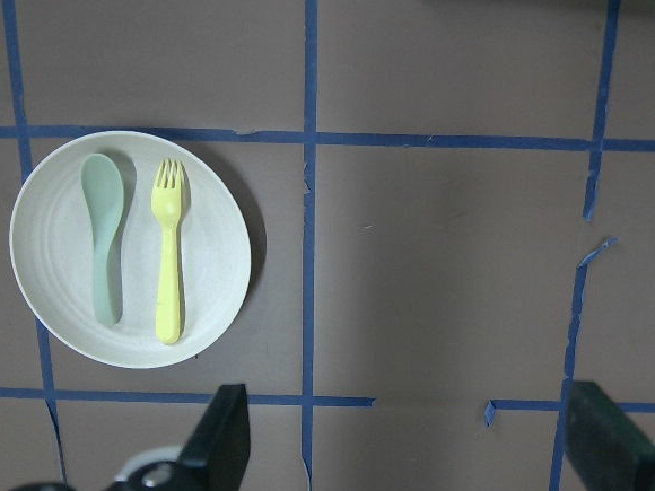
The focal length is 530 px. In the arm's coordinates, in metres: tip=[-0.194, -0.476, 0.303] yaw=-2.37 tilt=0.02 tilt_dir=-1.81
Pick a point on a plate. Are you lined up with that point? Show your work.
Plate: pixel (50, 230)
Where the gripper would land: (381, 246)
Gap right in the image ≈ -0.278 m
Gap up in the image ≈ 0.019 m
Image right, in the arm's axes = (cos(yaw), sin(yaw)) = (cos(-2.37), sin(-2.37)) = (-0.717, -0.697)
Image up, in the arm's axes = (-sin(yaw), cos(yaw)) = (0.697, -0.717)
Move = gap right · image right + gap up · image up = -0.278 · (-0.717, -0.697) + 0.019 · (0.697, -0.717) = (0.213, 0.180) m
Target = tip + move = (-0.194, -0.476) + (0.213, 0.180) = (0.019, -0.296) m
Distance to move = √(0.213² + 0.180²) = 0.279 m
Lined up (within 0.02 m)? 0.279 ≥ 0.02, so no
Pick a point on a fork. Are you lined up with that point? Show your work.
Fork: pixel (168, 180)
Where the gripper would land: (381, 246)
Gap right in the image ≈ -0.172 m
Gap up in the image ≈ 0.060 m
Image right, in the arm's axes = (cos(yaw), sin(yaw)) = (cos(-2.37), sin(-2.37)) = (-0.717, -0.697)
Image up, in the arm's axes = (-sin(yaw), cos(yaw)) = (0.697, -0.717)
Move = gap right · image right + gap up · image up = -0.172 · (-0.717, -0.697) + 0.060 · (0.697, -0.717) = (0.165, 0.077) m
Target = tip + move = (-0.194, -0.476) + (0.165, 0.077) = (-0.029, -0.399) m
Distance to move = √(0.165² + 0.077²) = 0.182 m
Lined up (within 0.02 m)? 0.182 ≥ 0.02, so no
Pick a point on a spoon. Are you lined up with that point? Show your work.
Spoon: pixel (103, 186)
Where the gripper would land: (381, 246)
Gap right in the image ≈ -0.225 m
Gap up in the image ≈ 0.056 m
Image right, in the arm's axes = (cos(yaw), sin(yaw)) = (cos(-2.37), sin(-2.37)) = (-0.717, -0.697)
Image up, in the arm's axes = (-sin(yaw), cos(yaw)) = (0.697, -0.717)
Move = gap right · image right + gap up · image up = -0.225 · (-0.717, -0.697) + 0.056 · (0.697, -0.717) = (0.200, 0.117) m
Target = tip + move = (-0.194, -0.476) + (0.200, 0.117) = (0.006, -0.359) m
Distance to move = √(0.200² + 0.117²) = 0.232 m
Lined up (within 0.02 m)? 0.232 ≥ 0.02, so no
